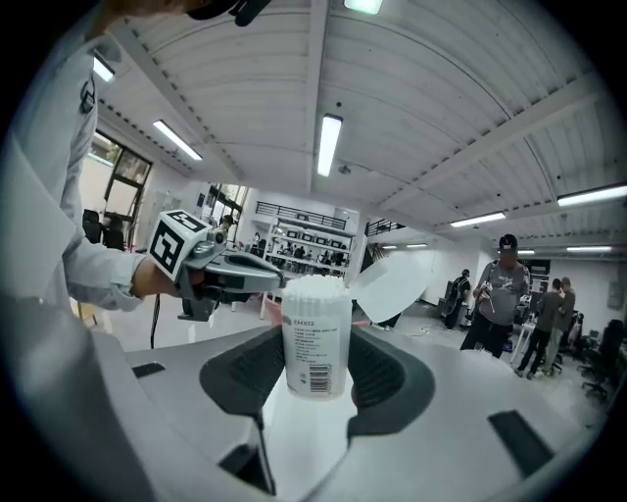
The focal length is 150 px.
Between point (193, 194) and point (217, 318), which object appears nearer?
point (217, 318)

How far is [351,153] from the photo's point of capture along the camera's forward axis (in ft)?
7.46

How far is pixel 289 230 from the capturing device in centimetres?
358.5

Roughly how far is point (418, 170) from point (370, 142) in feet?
3.32

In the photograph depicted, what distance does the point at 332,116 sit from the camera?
4.135ft

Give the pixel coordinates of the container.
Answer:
(315, 339)

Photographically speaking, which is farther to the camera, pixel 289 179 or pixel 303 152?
pixel 289 179

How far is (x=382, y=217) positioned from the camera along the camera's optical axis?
4.10 m

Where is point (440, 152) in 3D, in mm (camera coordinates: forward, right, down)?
(1547, 1821, -1480)

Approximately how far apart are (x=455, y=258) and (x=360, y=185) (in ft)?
13.66

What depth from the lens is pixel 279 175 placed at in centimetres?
369.2

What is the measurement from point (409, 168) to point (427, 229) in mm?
2868

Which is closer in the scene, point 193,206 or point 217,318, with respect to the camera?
point 217,318

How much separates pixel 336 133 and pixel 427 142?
131.0 cm

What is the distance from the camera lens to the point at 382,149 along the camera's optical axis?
1966mm

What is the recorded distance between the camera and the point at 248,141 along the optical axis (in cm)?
237.2

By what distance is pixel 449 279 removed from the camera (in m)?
4.12

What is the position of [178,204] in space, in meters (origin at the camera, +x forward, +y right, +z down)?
(3.592, -4.276, -1.549)
